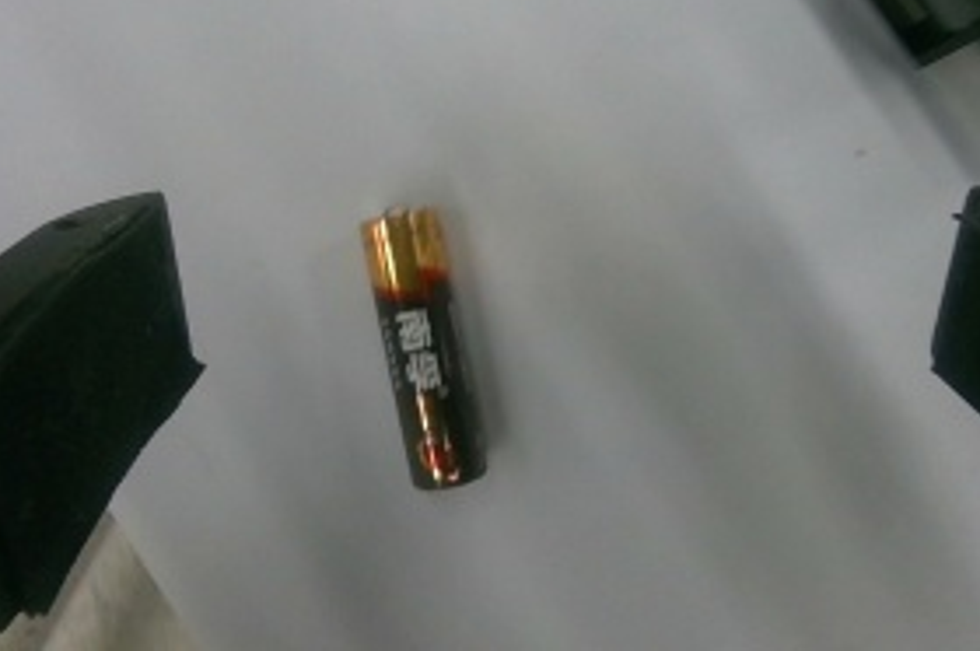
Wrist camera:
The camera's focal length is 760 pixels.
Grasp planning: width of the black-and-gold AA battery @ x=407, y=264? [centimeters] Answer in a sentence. To fit around the black-and-gold AA battery @ x=407, y=264, the fingers should spread 1.3 centimeters.
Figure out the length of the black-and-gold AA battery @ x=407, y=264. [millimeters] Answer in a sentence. The longest visible dimension of the black-and-gold AA battery @ x=407, y=264 is 50 millimeters.
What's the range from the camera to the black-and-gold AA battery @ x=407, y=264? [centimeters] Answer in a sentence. The distance between the lens and the black-and-gold AA battery @ x=407, y=264 is 13.3 centimeters.
